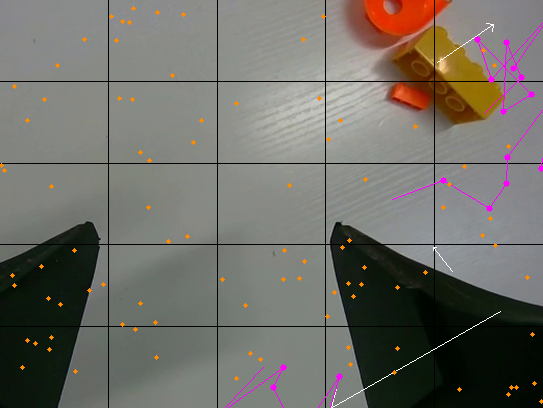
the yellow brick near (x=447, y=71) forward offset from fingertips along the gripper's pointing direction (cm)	12.7
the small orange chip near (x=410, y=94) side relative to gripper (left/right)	right
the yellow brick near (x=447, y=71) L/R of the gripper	right
